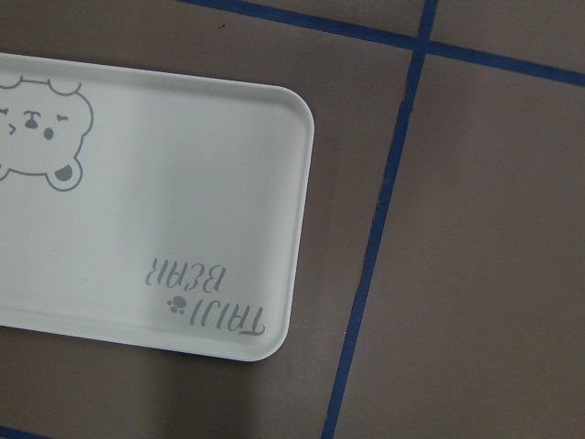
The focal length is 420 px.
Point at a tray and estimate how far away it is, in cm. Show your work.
Location: (153, 187)
Endpoints: (126, 343), (159, 72)
Apparent span = sqrt((159 - 126)^2 + (343 - 72)^2) = 273 px
Real span: about 22.4 cm
Depth = focal length * real span / apparent span = 420 * 22.4 / 273 = 34.5 cm
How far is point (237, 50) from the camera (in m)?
0.340
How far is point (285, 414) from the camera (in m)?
0.359
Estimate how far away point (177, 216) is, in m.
0.350
